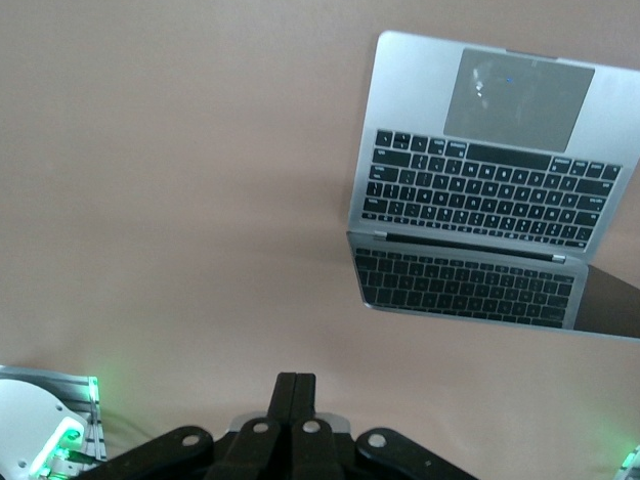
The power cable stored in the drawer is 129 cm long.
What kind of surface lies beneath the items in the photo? The items rest on a plain, smooth, beige or light brown surface.
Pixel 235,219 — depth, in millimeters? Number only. 463
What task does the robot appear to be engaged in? Possibly approaching or handling a laptop
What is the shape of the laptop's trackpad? The trackpad is rectangular.
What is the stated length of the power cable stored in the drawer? 129 cm
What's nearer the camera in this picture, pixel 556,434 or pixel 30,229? pixel 30,229
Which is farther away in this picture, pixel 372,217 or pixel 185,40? pixel 372,217
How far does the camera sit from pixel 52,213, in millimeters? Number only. 462
